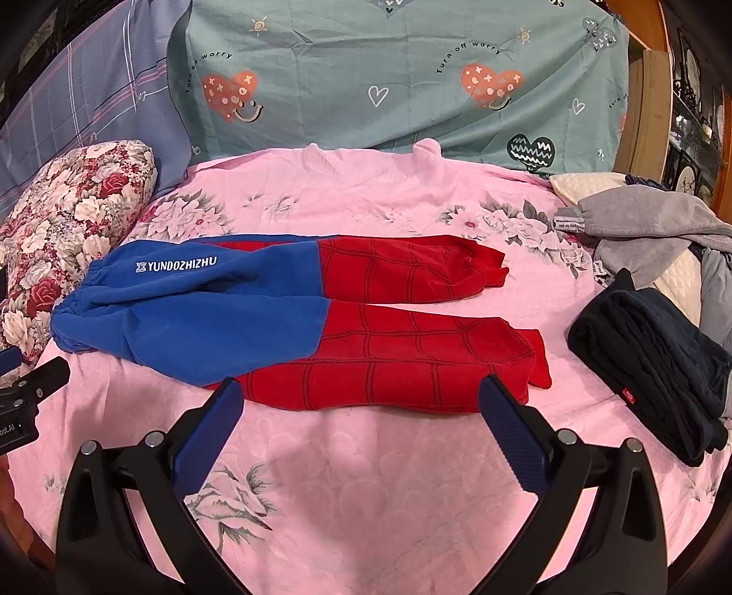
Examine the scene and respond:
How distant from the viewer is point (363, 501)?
15.7 cm

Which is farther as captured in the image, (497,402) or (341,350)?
(341,350)

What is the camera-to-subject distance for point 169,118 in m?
0.43

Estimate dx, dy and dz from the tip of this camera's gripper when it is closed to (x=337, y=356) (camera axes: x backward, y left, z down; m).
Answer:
(-0.099, 0.022, 0.012)

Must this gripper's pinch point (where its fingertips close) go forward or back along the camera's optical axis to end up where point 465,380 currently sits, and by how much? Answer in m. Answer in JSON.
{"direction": "forward", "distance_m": 0.055}

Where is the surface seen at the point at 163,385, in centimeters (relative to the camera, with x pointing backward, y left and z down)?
(-21.9, 20.0, 8.8)

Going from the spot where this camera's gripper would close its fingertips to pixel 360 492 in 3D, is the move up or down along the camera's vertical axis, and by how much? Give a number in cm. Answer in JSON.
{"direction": "down", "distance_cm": 9.9}

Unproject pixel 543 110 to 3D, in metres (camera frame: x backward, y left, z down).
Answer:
(-0.475, -0.451, -0.467)

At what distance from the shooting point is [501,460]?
173mm

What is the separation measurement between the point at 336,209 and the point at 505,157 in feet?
1.56

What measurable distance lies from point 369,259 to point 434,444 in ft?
0.65

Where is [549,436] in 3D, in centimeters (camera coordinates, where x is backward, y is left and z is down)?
(-6.4, -5.7, 4.2)

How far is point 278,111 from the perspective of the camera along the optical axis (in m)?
0.50

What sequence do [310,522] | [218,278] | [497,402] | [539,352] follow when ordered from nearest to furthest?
1. [497,402]
2. [310,522]
3. [539,352]
4. [218,278]

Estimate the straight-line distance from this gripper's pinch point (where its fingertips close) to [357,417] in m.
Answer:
0.10

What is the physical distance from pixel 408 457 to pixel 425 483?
25mm

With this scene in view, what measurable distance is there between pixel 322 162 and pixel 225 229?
255 millimetres

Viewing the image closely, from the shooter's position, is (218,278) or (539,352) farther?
(218,278)

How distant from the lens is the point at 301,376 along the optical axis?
0.20 m

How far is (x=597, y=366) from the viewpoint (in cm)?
21.8

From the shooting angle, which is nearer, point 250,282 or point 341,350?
point 341,350

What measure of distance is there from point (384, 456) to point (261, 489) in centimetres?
9.4

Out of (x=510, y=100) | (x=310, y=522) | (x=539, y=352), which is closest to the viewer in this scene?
(x=310, y=522)

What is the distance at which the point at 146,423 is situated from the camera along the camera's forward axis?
0.611 ft

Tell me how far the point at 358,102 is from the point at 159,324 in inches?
21.91

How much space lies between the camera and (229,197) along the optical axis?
0.46 metres

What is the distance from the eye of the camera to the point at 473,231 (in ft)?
1.34
